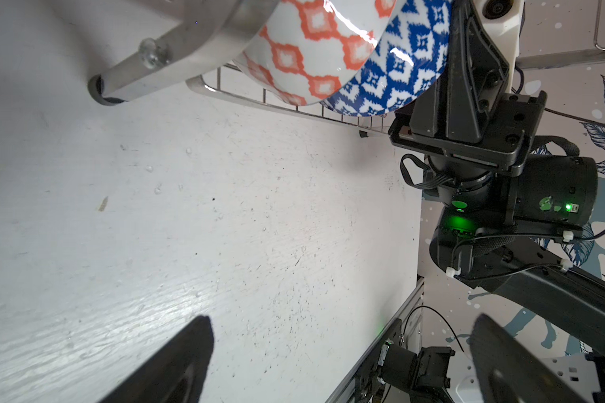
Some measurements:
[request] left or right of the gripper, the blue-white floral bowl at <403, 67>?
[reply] Right.
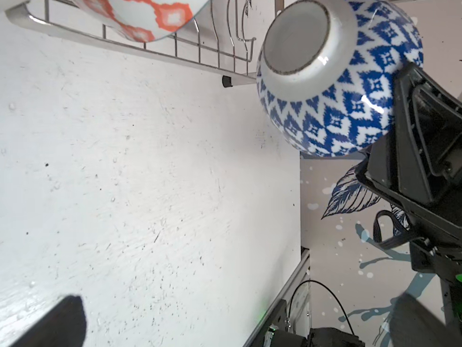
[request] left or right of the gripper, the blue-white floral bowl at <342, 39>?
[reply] Right.
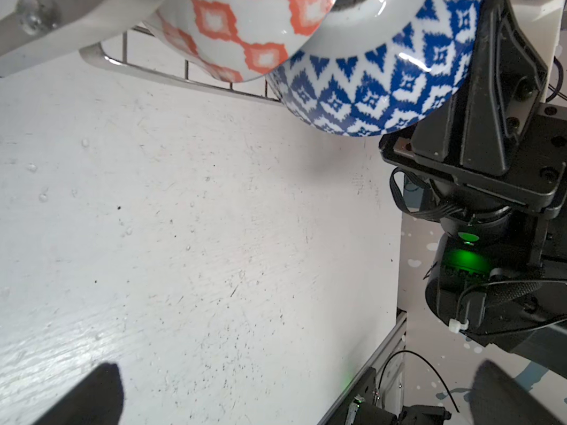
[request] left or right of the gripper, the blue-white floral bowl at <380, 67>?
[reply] Right.
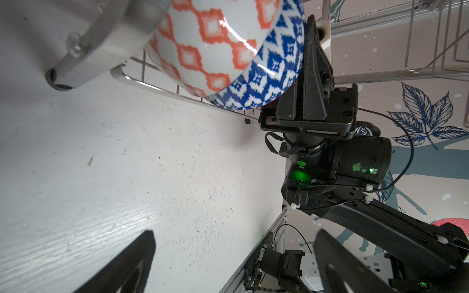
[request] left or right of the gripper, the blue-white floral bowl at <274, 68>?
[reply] Right.
